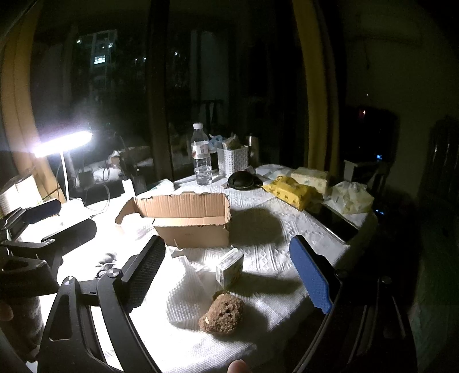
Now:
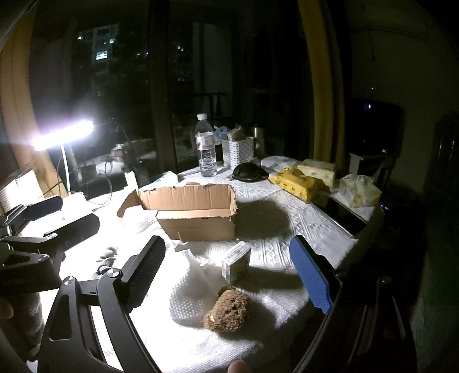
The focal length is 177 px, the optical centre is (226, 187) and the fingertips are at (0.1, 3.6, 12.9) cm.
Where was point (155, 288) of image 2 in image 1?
[152, 292]
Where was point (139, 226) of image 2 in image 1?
[137, 233]
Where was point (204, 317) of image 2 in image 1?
[200, 320]
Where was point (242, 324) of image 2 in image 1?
[236, 327]
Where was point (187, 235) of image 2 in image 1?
[183, 242]
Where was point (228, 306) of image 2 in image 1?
[222, 309]
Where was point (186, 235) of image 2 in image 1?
[182, 242]
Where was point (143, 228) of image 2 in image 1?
[141, 235]
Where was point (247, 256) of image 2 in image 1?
[240, 261]
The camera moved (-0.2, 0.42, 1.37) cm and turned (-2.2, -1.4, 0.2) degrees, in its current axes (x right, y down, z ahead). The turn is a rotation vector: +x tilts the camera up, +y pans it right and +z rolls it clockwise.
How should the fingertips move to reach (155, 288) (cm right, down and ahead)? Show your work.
Same point in image 1: (152, 292)
Lens distortion: too large to triangulate
Depth by eye ≈ 23.8 cm
Right of the camera ≈ -11.7 cm
Down from the camera ≈ 16.6 cm
Offset = (right, down, depth) − fingertips = (-11.7, 16.6, 23.8) − (0.1, 3.6, 12.9) = (-11.8, 13.0, 10.9) cm
Between the fingers? no
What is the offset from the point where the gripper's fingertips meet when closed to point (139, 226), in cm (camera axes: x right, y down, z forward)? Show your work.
Same point in image 1: (137, 233)
Lens distortion: too large to triangulate
Depth by eye ≈ 28.4 cm
Right of the camera ≈ -15.6 cm
Down from the camera ≈ 7.0 cm
Offset = (right, down, depth) − fingertips = (-15.6, 7.0, 28.4) − (0.1, 3.6, 12.9) = (-15.7, 3.4, 15.5) cm
Between the fingers? no
